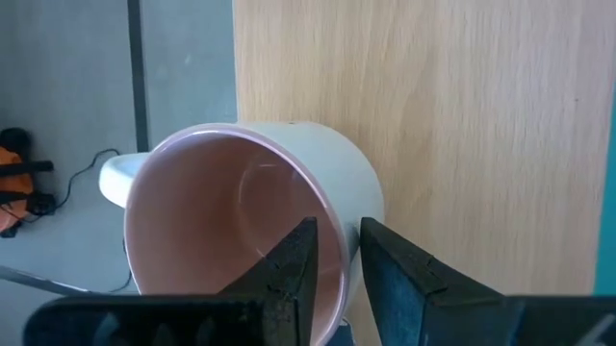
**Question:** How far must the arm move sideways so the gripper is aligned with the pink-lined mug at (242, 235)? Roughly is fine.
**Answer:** Left by 5 centimeters

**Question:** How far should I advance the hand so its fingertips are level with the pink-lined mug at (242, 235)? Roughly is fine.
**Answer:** 6 centimeters

